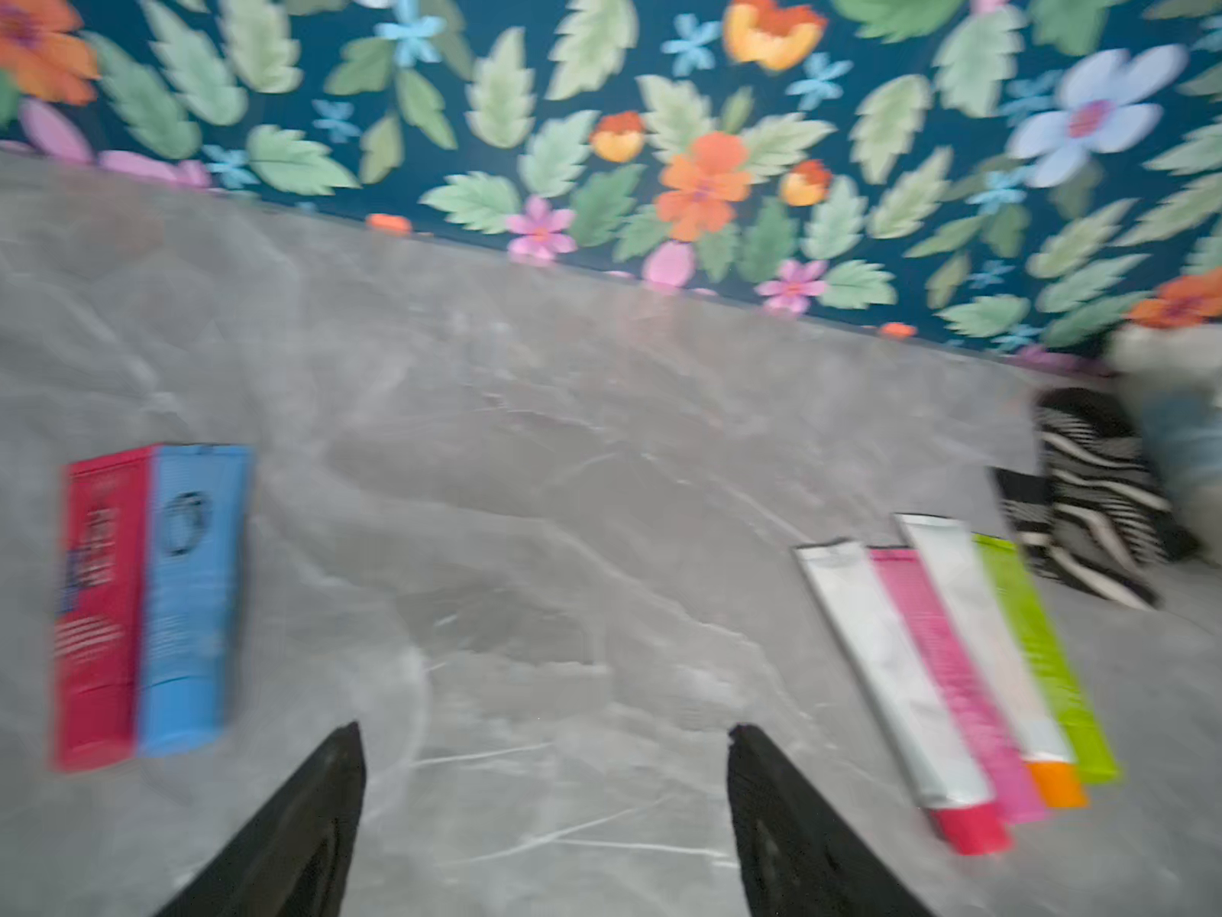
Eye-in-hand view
From the camera, how far is the green tube at [1019, 603]? about 34.6 cm
Is the blue tube at [200, 475] nearer the camera than the red toothpaste tube at [98, 619], or is it the reverse? the red toothpaste tube
How long is it, the red toothpaste tube at [98, 619]? about 14.6 cm
